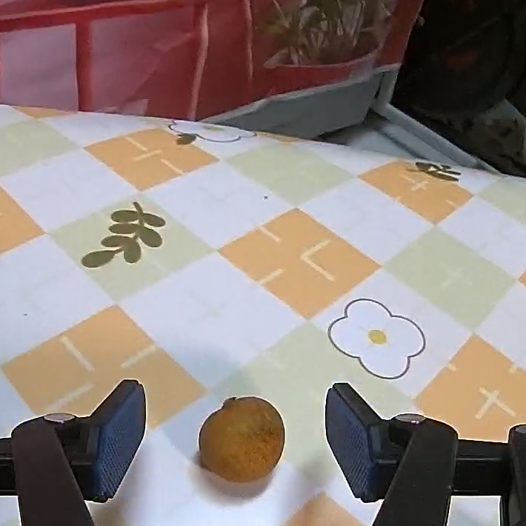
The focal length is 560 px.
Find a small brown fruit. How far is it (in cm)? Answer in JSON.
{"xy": [241, 439], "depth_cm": 16.5}
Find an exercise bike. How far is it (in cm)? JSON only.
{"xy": [475, 51], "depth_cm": 111.1}
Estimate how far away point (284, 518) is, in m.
0.167
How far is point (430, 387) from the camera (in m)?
0.212
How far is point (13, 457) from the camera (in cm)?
8.6
